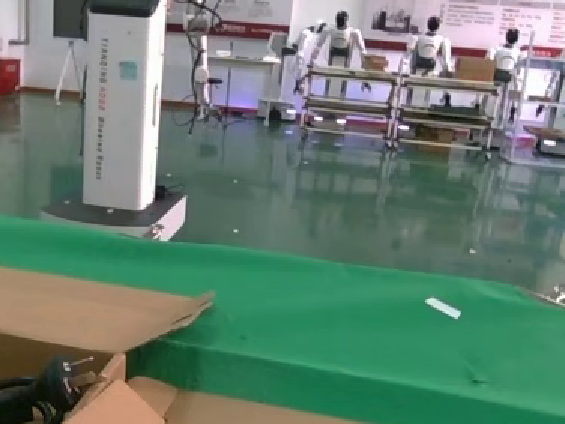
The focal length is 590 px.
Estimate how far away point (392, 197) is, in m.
4.270
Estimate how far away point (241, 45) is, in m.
6.546
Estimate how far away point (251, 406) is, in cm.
47.2
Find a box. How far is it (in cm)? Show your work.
Location: (474, 69)
Edges: (457, 67), (493, 70)
Size in pixels = √((493 - 457)² + (70 - 67)²) = 36 px
Real size ≈ 33.8 cm
Distance = focal length · real size / size in pixels = 590 · 33.8 / 36 = 553.9 cm
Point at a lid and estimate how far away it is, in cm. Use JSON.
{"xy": [59, 310], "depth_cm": 55.0}
